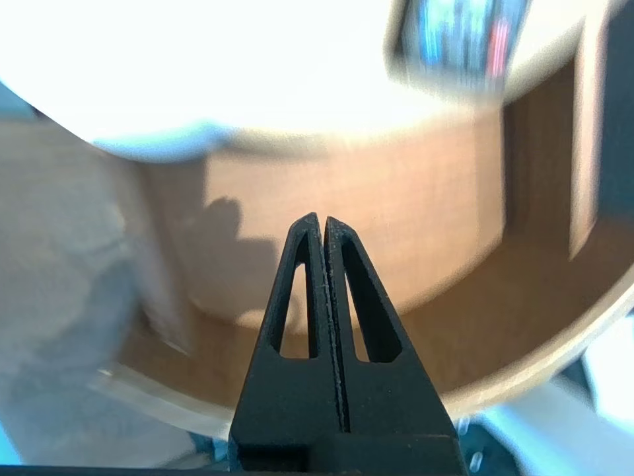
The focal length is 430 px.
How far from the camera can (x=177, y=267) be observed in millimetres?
295

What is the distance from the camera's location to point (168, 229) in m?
0.29

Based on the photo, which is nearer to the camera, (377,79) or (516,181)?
(377,79)

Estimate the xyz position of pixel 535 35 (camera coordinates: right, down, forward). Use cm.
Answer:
(9.9, -9.2, 20.5)

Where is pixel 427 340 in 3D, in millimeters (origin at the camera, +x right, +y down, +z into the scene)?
(78, 72, 312)

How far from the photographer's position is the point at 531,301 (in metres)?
0.29

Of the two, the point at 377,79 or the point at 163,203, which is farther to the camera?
the point at 163,203

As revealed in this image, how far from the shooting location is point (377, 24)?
0.19m

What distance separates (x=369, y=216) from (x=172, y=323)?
157mm

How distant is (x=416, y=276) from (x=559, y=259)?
96 mm

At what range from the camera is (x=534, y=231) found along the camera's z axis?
318 millimetres

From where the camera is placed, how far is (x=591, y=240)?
0.931ft

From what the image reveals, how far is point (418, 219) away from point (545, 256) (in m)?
0.09

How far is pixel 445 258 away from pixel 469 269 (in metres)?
0.02

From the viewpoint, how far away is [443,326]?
316 mm

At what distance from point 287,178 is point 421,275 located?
13.0cm

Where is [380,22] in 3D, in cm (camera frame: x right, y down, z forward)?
(2.7, -9.3, 19.0)

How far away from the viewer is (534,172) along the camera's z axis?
30.2 centimetres

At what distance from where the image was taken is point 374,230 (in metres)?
0.33

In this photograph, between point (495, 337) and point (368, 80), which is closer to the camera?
point (368, 80)

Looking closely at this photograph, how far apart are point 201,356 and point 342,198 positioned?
14.6 cm
